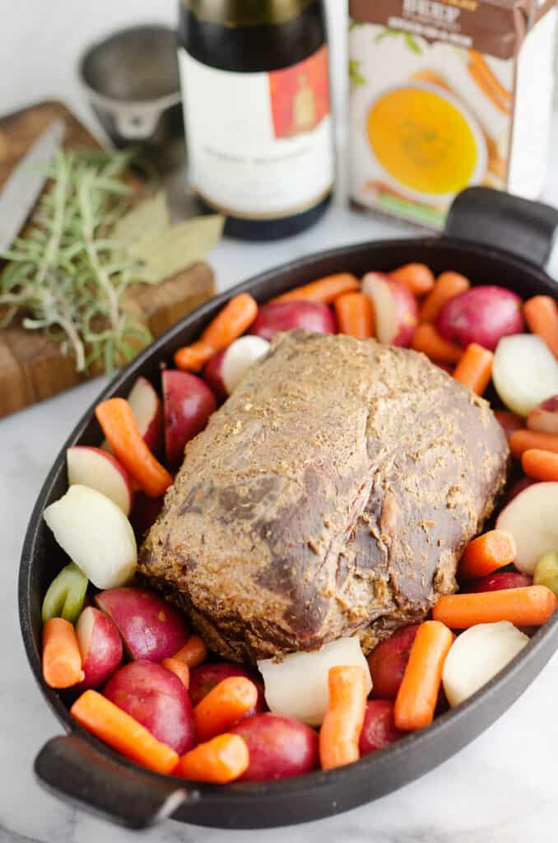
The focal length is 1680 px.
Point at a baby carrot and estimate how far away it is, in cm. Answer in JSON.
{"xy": [422, 677], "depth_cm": 74.7}
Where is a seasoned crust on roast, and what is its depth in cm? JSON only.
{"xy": [326, 499], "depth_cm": 76.3}
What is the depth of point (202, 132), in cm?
100.6
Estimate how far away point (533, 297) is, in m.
0.905
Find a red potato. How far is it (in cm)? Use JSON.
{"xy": [183, 412], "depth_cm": 86.6}
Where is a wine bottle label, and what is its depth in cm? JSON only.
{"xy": [259, 137], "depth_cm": 99.3}
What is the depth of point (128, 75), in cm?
113.5
